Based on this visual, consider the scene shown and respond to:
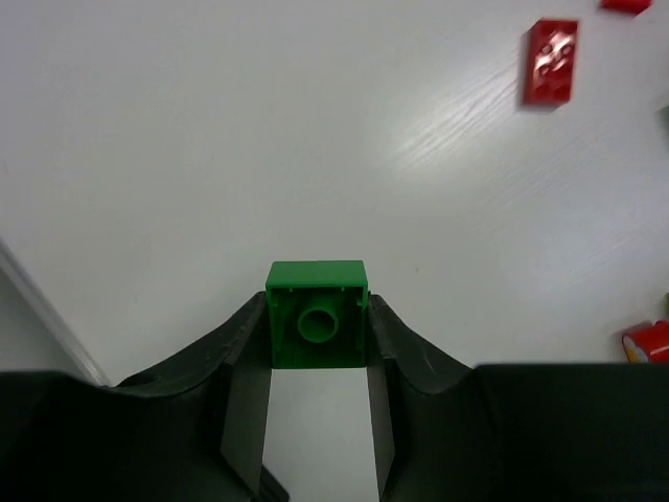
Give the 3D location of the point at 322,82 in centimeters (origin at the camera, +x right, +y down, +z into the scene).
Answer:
(-1.4, -14.6, 35.3)

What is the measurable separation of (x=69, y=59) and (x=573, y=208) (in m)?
0.464

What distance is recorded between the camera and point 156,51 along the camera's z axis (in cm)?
35.7

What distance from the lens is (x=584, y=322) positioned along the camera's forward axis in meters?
0.365

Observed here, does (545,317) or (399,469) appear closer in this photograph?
(399,469)

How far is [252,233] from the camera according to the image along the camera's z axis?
37.0 centimetres

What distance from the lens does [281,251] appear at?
1.216 feet

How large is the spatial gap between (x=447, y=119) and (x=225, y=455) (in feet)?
1.093

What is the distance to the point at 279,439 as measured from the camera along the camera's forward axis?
15.36 inches

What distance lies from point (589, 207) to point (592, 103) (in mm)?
89

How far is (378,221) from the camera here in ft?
1.194

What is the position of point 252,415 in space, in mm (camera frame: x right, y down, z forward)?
(-22, 43, 106)

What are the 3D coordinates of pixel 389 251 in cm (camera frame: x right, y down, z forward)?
(4.5, 0.0, 36.6)

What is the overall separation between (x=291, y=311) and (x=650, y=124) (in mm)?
374

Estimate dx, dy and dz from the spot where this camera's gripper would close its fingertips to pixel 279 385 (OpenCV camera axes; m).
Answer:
(-0.049, 0.107, 0.235)

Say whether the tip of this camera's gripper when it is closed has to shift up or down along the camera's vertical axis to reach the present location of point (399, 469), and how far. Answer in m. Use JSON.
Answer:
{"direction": "down", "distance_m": 0.021}

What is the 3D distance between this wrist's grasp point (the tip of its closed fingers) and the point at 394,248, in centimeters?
22.5

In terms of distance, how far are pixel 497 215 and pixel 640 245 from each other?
0.128 meters

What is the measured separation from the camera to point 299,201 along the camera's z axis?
365mm

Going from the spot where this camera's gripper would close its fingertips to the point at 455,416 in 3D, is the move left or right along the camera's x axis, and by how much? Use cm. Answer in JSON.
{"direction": "right", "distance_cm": 2.0}

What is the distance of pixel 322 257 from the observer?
37.0 cm

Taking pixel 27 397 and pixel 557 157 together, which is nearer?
pixel 27 397

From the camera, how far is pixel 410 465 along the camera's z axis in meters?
0.068

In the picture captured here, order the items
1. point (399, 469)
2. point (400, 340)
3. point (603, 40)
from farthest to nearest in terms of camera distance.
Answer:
point (603, 40)
point (400, 340)
point (399, 469)

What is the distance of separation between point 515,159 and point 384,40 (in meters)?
0.152

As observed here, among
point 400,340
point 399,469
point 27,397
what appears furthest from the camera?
point 400,340
